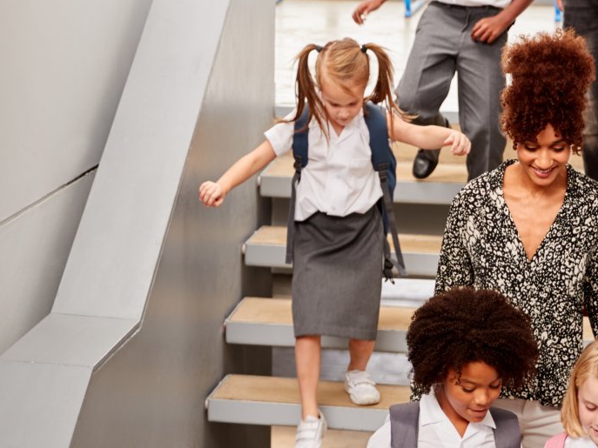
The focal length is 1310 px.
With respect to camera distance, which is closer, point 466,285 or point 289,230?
point 466,285

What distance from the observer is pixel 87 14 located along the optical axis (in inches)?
165

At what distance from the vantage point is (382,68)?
4021 millimetres

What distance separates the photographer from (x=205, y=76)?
4195 mm

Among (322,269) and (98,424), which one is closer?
(98,424)

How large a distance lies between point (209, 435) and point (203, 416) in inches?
5.5

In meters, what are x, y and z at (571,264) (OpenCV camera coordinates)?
(0.70, 0.10, 3.36)

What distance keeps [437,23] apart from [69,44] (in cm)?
144

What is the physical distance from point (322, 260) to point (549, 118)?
121 cm

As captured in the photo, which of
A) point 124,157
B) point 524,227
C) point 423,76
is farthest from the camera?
point 423,76

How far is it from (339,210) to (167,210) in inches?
22.6

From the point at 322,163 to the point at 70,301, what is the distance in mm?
908

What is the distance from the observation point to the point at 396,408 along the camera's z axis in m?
3.26

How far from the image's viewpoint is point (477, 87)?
4753mm

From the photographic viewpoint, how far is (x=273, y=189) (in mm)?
5194

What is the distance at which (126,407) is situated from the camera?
3.71 meters

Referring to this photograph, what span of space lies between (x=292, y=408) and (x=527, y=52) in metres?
1.59

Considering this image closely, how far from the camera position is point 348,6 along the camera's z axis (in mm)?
12032

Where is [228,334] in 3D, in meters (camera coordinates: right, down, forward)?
(-0.25, 0.40, 4.76)

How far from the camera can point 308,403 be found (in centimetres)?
421

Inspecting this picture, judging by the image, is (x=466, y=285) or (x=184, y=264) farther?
(x=184, y=264)

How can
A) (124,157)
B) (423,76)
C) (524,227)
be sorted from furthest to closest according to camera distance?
(423,76) → (124,157) → (524,227)

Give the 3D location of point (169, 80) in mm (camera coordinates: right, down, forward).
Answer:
(-411, -456, 4184)
